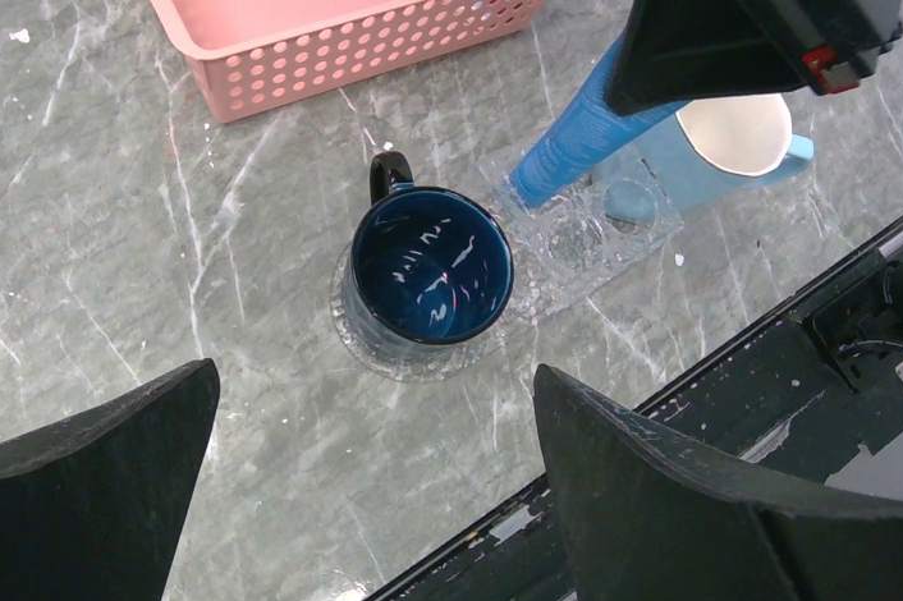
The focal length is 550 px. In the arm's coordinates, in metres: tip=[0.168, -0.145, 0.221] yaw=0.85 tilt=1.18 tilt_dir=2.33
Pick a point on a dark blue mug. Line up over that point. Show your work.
Dark blue mug: pixel (430, 271)
Spot straight below the gripper: (314, 429)
Error right in the picture ≈ 0.068 m
Error up in the picture ≈ 0.103 m
Picture right, in the arm's axes = (cos(yaw), sin(yaw)) = (cos(0.85), sin(0.85)) = (0.660, 0.751)
Picture up, in the arm's axes = (-sin(yaw), cos(yaw)) = (-0.751, 0.660)
Move = error right × picture right + error up × picture up = 0.068 × (0.660, 0.751) + 0.103 × (-0.751, 0.660) = (-0.032, 0.119) m
New position = tip + move = (0.168, -0.145) + (-0.032, 0.119) = (0.136, -0.026) m
Distance to move = √((-0.032)² + 0.119²) = 0.123 m
Already lined up (within 0.02 m)? 0.123 ≥ 0.02, so no
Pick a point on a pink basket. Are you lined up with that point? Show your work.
Pink basket: pixel (271, 50)
Spot straight below the gripper: (314, 429)
Error right in the picture ≈ -0.043 m
Error up in the picture ≈ 0.211 m
Picture right, in the arm's axes = (cos(yaw), sin(yaw)) = (cos(0.85), sin(0.85)) = (0.660, 0.751)
Picture up, in the arm's axes = (-sin(yaw), cos(yaw)) = (-0.751, 0.660)
Move = error right × picture right + error up × picture up = -0.043 × (0.660, 0.751) + 0.211 × (-0.751, 0.660) = (-0.187, 0.107) m
New position = tip + move = (0.168, -0.145) + (-0.187, 0.107) = (-0.019, -0.038) m
Distance to move = √((-0.187)² + 0.107²) = 0.215 m
Lined up (within 0.02 m)? 0.215 ≥ 0.02, so no
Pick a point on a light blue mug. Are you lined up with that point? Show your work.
Light blue mug: pixel (723, 147)
Spot straight below the gripper: (314, 429)
Error right in the picture ≈ 0.230 m
Error up in the picture ≈ 0.167 m
Picture right, in the arm's axes = (cos(yaw), sin(yaw)) = (cos(0.85), sin(0.85)) = (0.660, 0.751)
Picture up, in the arm's axes = (-sin(yaw), cos(yaw)) = (-0.751, 0.660)
Move = error right × picture right + error up × picture up = 0.230 × (0.660, 0.751) + 0.167 × (-0.751, 0.660) = (0.026, 0.283) m
New position = tip + move = (0.168, -0.145) + (0.026, 0.283) = (0.194, 0.138) m
Distance to move = √(0.026² + 0.283²) = 0.284 m
Lined up (within 0.02 m)? 0.284 ≥ 0.02, so no
